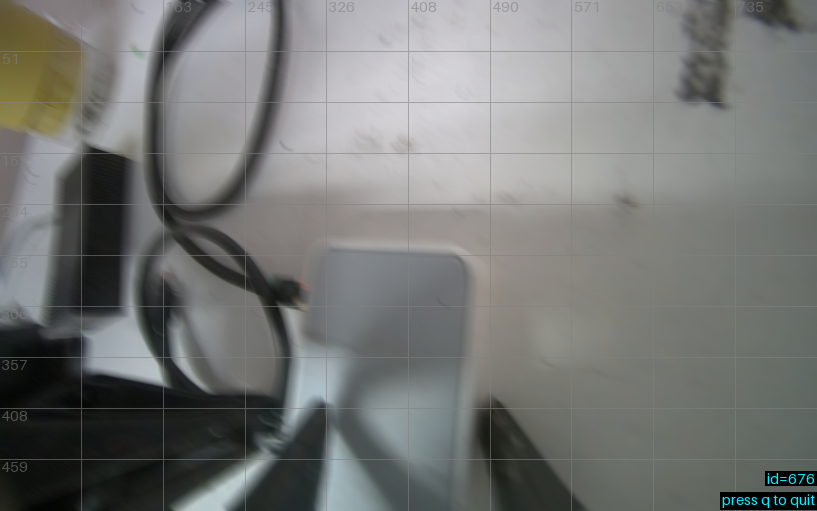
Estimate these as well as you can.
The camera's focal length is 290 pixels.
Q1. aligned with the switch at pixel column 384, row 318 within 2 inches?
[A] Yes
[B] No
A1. A

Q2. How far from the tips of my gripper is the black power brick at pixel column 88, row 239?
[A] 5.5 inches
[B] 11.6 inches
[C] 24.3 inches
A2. B

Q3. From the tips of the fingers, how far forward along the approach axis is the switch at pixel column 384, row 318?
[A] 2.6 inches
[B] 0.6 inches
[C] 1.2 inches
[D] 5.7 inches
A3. B

